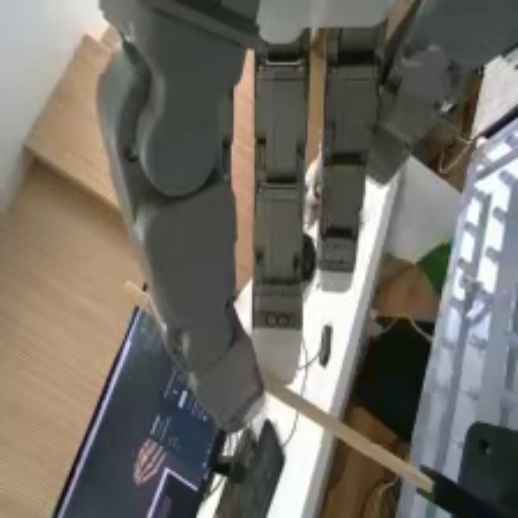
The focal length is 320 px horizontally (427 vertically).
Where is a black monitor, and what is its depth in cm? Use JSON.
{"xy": [149, 449], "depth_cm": 79.4}
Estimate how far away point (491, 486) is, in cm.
15.4
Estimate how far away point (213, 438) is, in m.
0.798
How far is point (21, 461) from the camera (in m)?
2.133
